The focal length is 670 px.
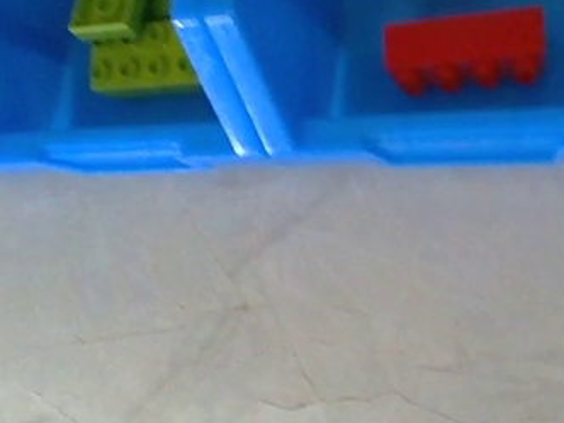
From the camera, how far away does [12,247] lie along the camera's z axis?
383 mm

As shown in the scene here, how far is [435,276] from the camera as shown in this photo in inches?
11.57

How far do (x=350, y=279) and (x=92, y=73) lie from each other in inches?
6.39

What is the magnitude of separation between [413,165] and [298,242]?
0.216 ft

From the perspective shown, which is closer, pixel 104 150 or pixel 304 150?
pixel 304 150

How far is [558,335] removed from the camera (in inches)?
10.71

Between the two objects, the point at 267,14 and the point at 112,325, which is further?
the point at 112,325

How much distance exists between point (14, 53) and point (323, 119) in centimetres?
17.0

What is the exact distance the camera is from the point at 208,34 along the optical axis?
22.4 centimetres

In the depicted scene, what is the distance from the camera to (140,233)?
353mm

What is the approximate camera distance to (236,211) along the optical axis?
13.13 inches

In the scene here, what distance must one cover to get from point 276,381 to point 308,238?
0.070m

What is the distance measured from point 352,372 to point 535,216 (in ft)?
0.357

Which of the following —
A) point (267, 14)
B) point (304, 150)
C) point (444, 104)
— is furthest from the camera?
point (444, 104)

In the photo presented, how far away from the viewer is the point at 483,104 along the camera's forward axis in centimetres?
28.3

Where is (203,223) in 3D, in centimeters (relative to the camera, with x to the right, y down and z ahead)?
(-3.9, 0.6, 34.0)

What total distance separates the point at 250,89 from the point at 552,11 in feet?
0.466

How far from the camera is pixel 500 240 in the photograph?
0.935 ft

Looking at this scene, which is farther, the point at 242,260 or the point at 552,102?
the point at 242,260

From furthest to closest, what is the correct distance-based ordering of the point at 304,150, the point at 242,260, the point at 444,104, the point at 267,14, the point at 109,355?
the point at 109,355
the point at 242,260
the point at 444,104
the point at 304,150
the point at 267,14

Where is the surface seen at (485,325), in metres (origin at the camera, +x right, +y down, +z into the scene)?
(0.089, 0.050, 0.284)

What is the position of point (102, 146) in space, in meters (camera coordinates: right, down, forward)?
(-0.077, -0.028, 0.299)

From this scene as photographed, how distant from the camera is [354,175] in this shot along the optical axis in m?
0.312
